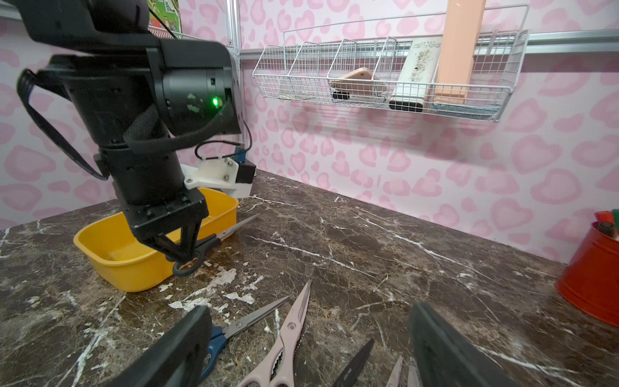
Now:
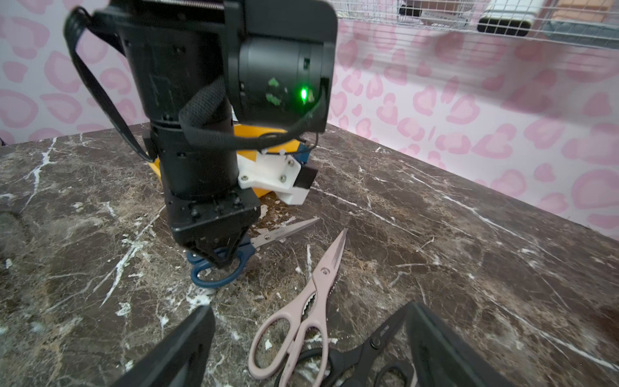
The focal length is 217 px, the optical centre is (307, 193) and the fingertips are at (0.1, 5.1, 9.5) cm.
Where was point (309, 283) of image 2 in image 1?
[277, 341]
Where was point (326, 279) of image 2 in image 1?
[293, 334]
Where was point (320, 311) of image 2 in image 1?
[287, 367]
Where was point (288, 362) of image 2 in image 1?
out of view
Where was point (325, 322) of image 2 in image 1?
[292, 377]
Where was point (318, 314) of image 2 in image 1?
[285, 371]
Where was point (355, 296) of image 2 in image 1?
[320, 345]
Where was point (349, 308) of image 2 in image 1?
[316, 358]
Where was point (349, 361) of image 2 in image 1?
out of view
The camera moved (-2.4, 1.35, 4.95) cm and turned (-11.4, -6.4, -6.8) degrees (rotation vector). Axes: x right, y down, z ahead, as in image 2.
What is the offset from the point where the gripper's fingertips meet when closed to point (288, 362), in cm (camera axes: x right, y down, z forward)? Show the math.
Same point in image 1: out of view, so can't triangulate
Depth: about 18.4 cm
Right of the camera: about -1.6 cm
Down from the camera: about 13.4 cm
Offset = (right, down, depth) - fingertips = (-1.6, 13.4, 18.4) - (0.1, 5.1, 9.5) = (-1.7, 8.3, 8.9) cm
If I closed now, would that point be between the fingertips? no
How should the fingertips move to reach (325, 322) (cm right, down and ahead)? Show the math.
Same point in image 1: (292, 377)
Lens distortion: small, but non-square pixels can throw off triangulation
Depth: about 21.2 cm
Right of the camera: about 1.8 cm
Down from the camera: about 11.7 cm
Offset = (right, down, depth) - fingertips = (1.8, 11.7, 21.2) - (0.1, 5.1, 9.5) = (1.7, 6.6, 11.7) cm
If I closed now, would that point be between the fingertips? no
